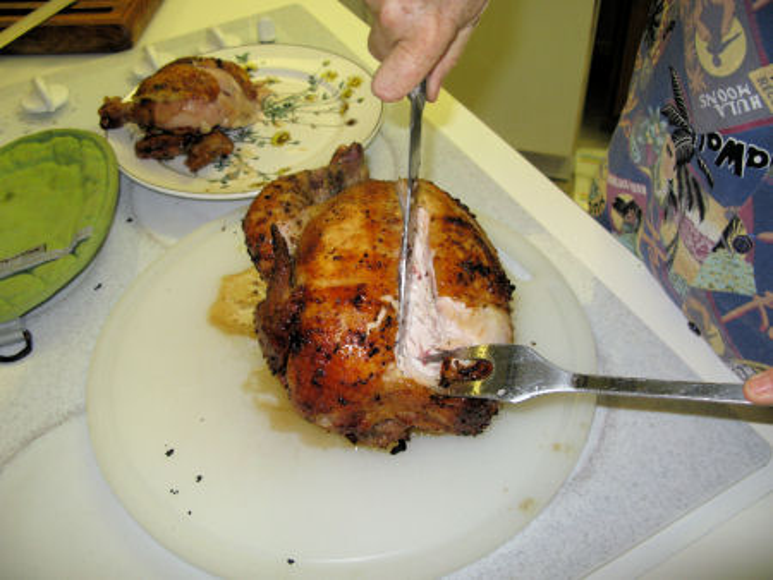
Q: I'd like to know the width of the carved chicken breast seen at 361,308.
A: Probably around 17.8 cm.
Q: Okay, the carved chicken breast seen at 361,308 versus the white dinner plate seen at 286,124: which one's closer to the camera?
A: The carved chicken breast is nearer the lens.
